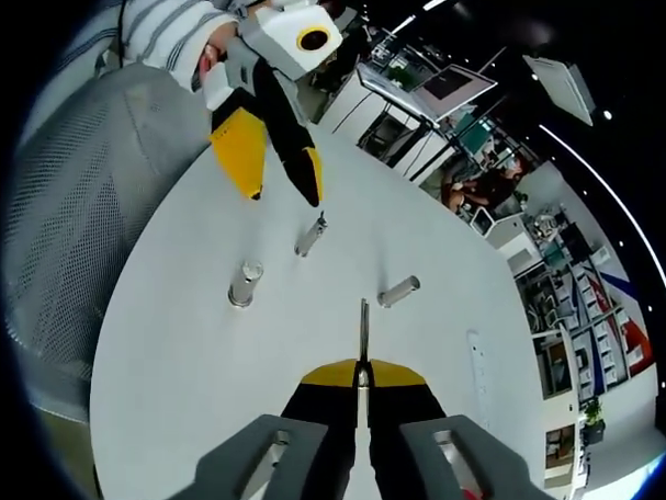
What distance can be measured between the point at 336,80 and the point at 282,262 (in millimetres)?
3946

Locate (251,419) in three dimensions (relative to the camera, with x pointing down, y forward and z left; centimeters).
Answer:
(15.2, 16.0, 7.8)

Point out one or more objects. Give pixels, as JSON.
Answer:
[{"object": "cotter pin", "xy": [361, 331]}]

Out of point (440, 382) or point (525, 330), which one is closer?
point (440, 382)

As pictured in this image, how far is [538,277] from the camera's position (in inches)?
134.80

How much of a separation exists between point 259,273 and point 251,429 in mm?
141

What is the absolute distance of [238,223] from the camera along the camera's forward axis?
0.27 m

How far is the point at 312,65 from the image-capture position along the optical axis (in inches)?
6.18

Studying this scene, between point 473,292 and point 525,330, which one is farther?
point 525,330

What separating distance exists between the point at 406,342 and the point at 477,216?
215.9cm

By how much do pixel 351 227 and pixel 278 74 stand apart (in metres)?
0.27

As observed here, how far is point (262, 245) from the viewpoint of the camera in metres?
0.27

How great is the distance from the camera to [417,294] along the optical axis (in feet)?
1.23

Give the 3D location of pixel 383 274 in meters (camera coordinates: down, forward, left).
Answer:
(0.039, 0.357, -0.079)

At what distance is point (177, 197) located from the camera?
0.786 ft

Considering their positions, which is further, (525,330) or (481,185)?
(481,185)

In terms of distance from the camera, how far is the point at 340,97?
170.1 centimetres

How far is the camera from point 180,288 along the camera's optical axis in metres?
0.19
